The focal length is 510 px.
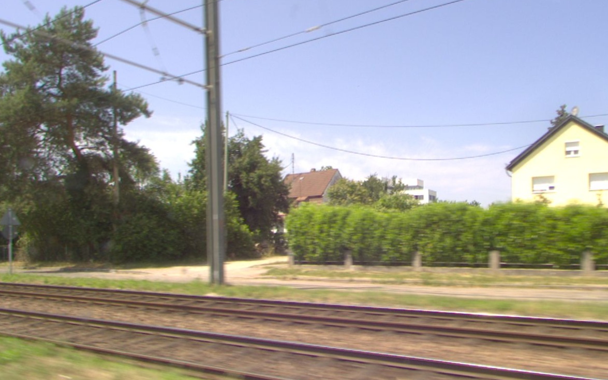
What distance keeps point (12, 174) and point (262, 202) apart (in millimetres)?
18069

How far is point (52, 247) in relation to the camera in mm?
35861

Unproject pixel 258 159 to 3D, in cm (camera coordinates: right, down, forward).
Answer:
(-363, -234, 4223)

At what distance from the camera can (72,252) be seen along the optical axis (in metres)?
34.3

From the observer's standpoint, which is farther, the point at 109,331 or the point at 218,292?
the point at 218,292

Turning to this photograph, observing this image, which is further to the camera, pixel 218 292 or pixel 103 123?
pixel 103 123

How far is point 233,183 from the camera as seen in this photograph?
45571 millimetres

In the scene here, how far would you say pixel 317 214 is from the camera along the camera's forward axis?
898 inches

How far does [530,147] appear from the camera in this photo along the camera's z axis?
4428 cm

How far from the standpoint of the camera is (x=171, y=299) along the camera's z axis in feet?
44.7

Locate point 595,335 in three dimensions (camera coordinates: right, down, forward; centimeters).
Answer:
(458, 219, 751)

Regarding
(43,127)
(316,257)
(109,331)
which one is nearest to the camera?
(109,331)

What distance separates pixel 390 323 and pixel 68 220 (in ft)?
104

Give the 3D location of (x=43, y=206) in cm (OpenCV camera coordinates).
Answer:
(-1462, 97, 2980)

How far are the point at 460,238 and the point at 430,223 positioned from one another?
1278mm

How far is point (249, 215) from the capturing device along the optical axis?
43.1 meters

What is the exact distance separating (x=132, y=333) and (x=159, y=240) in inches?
945

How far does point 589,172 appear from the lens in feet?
135

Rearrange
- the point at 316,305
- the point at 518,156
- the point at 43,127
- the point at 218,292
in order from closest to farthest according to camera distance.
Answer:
the point at 316,305, the point at 218,292, the point at 43,127, the point at 518,156

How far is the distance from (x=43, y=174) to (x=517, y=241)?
24.9 m

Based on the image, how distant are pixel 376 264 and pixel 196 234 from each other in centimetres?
1756

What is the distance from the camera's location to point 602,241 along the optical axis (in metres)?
16.0

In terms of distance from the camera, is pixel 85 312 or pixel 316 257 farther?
pixel 316 257
